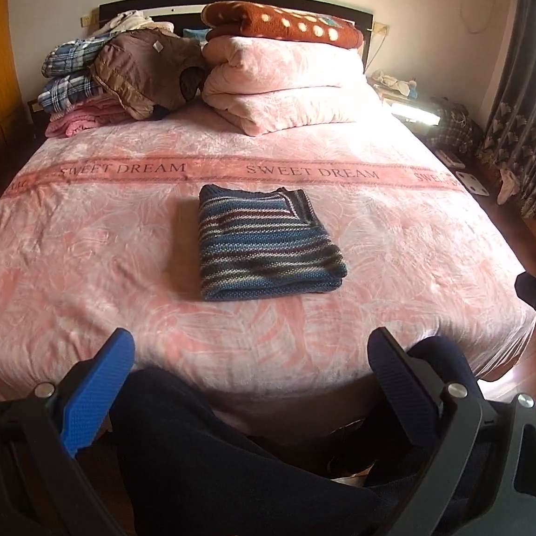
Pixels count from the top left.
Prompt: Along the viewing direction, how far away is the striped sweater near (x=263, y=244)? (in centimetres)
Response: 50.8

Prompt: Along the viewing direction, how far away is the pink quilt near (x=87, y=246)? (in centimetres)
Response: 54.3

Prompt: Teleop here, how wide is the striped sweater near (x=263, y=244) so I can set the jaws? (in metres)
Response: 0.240

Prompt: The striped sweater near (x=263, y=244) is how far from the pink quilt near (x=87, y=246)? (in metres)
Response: 0.373

